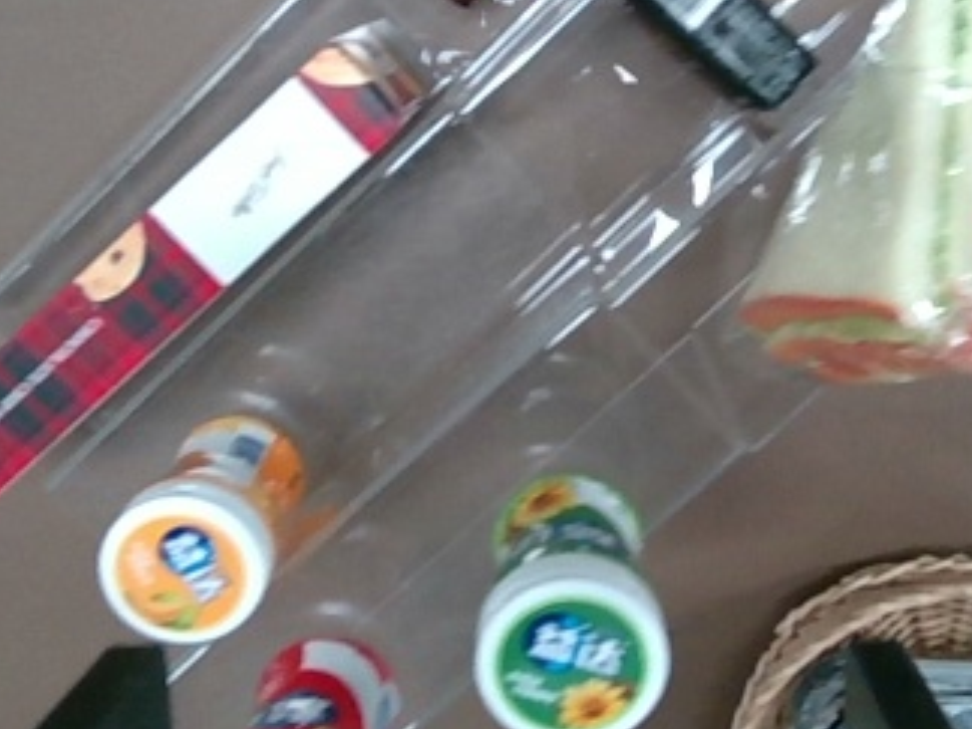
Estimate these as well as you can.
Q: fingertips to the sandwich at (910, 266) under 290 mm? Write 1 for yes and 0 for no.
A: 1
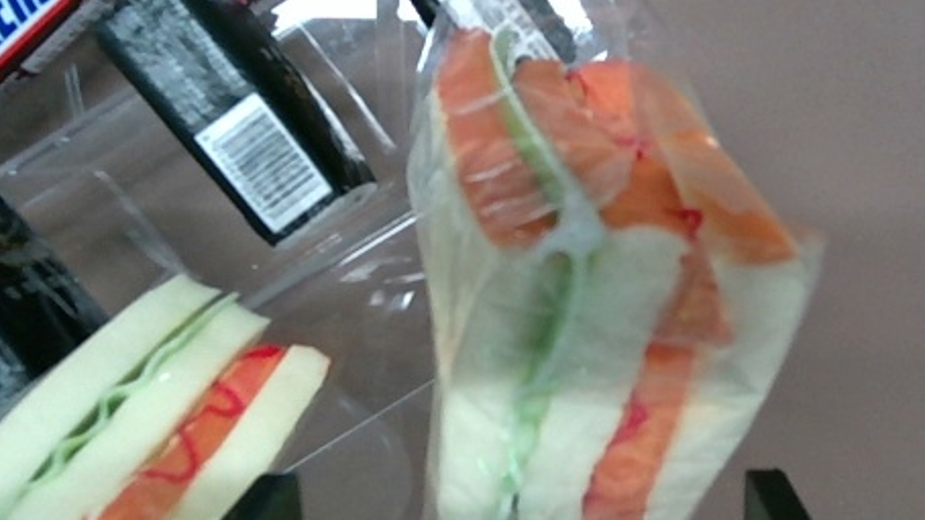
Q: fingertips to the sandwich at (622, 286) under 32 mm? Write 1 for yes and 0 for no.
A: 0
